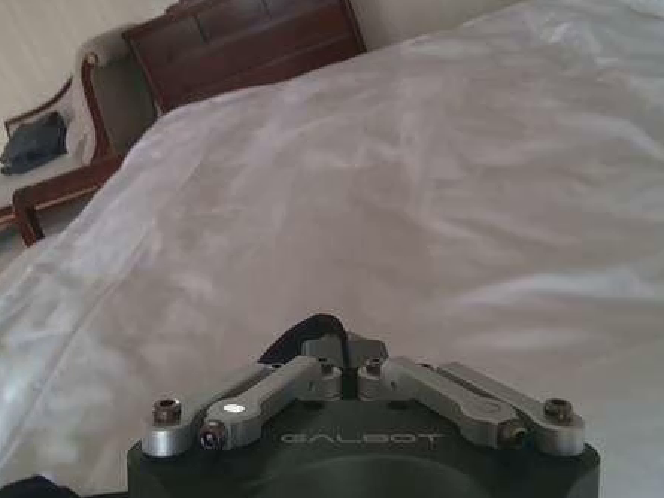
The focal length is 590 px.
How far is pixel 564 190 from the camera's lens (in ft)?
1.912

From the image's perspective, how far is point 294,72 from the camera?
2.978 meters

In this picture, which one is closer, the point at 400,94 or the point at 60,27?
the point at 400,94

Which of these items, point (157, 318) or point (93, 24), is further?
point (93, 24)

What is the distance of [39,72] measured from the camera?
3.509m

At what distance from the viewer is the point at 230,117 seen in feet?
4.401

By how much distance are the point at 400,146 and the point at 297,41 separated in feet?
7.572

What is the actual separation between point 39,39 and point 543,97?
138.41 inches

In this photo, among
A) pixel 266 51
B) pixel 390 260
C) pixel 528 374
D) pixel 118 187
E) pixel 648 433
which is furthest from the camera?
pixel 266 51

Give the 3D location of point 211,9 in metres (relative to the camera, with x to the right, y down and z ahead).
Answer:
(-0.606, -1.203, 2.843)

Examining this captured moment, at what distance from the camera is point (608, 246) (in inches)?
19.37

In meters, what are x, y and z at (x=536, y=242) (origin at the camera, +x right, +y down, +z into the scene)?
(0.183, -0.007, 0.530)

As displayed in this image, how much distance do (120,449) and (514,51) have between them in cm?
91.3

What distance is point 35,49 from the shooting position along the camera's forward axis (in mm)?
3442

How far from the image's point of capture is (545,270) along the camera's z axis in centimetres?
49.5

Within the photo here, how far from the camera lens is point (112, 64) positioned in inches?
115.73

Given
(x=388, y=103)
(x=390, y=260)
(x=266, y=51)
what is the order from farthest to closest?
(x=266, y=51)
(x=388, y=103)
(x=390, y=260)

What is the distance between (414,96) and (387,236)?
1.465 feet

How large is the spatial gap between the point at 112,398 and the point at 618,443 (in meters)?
0.410

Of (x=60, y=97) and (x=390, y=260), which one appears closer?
(x=390, y=260)

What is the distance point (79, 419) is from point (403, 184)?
433mm

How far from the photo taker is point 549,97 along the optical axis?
76.6 cm

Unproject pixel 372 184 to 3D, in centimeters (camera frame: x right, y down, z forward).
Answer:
(5.1, -8.3, 74.3)
